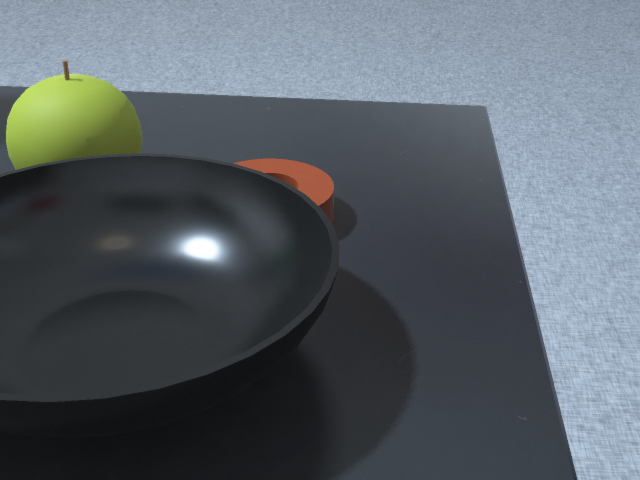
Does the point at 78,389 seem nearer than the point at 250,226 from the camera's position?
Yes

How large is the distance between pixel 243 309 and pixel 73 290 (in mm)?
80

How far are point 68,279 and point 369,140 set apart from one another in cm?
23.4

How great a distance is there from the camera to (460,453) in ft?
1.00

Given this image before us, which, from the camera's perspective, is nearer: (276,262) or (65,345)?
(65,345)

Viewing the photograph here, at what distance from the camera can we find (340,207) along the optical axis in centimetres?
46.9

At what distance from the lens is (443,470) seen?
296 mm

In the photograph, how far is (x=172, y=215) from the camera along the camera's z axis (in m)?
0.41

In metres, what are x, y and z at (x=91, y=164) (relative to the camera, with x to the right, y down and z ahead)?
(-0.109, -0.036, 0.406)

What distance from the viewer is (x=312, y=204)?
367 millimetres

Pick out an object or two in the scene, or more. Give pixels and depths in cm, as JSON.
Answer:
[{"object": "bowl", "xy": [149, 288], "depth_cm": 38.7}]

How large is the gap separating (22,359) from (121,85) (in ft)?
9.47

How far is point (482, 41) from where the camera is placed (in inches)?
143.39

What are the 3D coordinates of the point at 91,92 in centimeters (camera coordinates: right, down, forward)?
(-11.9, -7.7, 44.2)

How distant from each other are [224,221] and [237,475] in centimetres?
14.2

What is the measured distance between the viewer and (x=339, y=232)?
444 millimetres

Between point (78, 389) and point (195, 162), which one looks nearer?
point (78, 389)

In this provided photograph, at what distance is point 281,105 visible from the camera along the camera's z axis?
0.60 metres
